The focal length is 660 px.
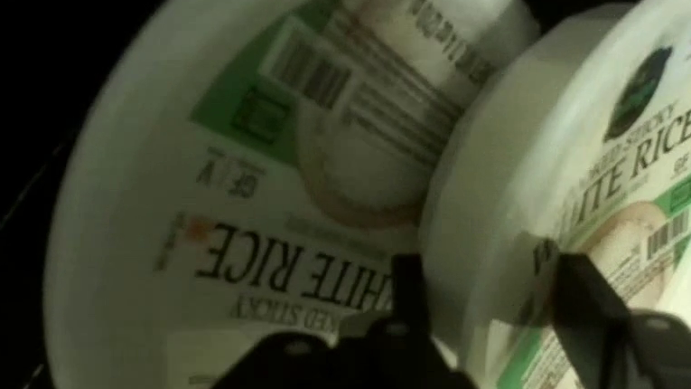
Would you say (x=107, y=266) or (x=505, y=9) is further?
(x=505, y=9)

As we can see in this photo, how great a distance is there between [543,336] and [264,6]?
10.6 cm

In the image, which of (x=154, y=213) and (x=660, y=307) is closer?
(x=154, y=213)

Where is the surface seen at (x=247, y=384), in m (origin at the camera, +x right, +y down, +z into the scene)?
(-0.016, 0.031, 0.107)

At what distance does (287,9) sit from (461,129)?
0.051m

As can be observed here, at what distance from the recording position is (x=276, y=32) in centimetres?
12.6

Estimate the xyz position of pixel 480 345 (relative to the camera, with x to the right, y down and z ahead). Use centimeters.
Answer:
(3.0, 3.4, 14.8)

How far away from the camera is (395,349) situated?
0.117 m

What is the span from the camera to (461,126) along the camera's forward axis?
0.509 ft

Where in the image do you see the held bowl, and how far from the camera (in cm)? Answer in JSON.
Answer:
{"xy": [636, 147], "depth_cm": 15.8}

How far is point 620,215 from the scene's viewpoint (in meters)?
0.169

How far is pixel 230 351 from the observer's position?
15.0 centimetres

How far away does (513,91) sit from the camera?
5.77 inches

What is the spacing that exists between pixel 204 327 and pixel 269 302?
16 millimetres

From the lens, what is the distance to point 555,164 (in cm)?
13.8

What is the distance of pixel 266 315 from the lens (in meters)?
0.153

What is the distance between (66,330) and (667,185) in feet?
0.489

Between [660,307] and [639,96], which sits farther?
[660,307]
